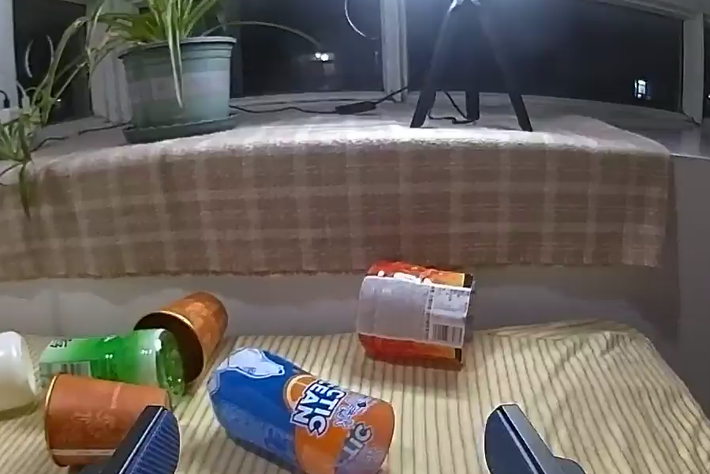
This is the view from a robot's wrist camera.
Input: Point to a blue-orange cup.
Output: (303,421)
